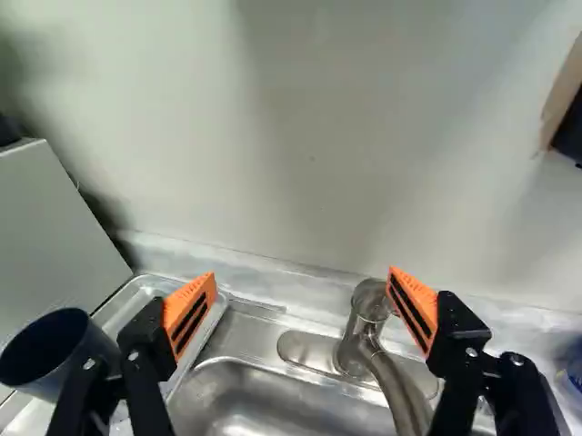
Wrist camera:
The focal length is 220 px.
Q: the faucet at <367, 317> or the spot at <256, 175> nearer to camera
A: the faucet at <367, 317>
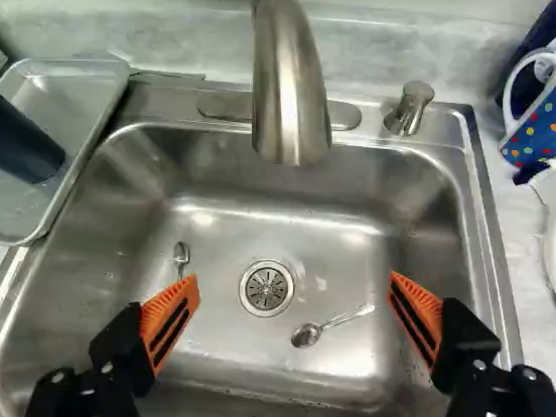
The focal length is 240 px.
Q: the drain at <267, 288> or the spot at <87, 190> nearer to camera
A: the spot at <87, 190>
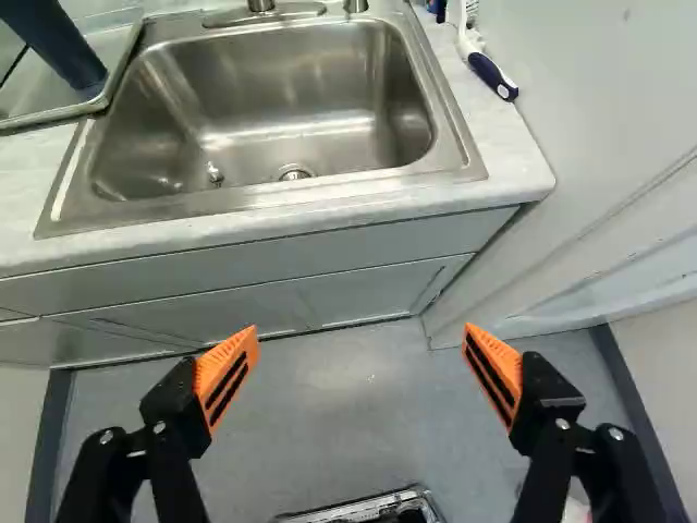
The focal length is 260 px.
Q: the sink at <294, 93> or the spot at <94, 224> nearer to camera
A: the spot at <94, 224>
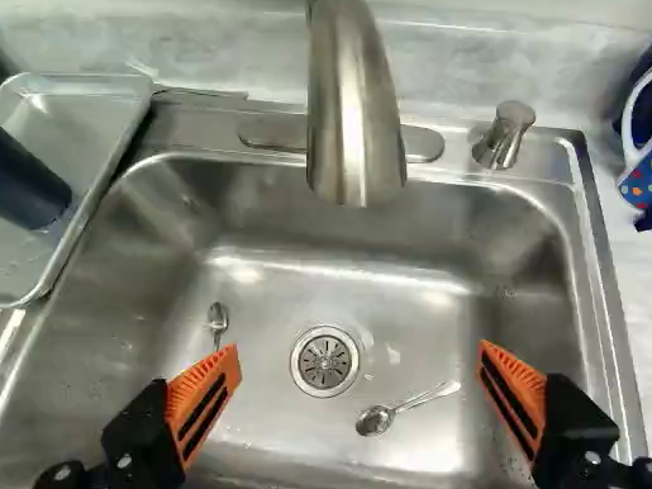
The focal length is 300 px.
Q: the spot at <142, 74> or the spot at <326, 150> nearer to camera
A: the spot at <326, 150>
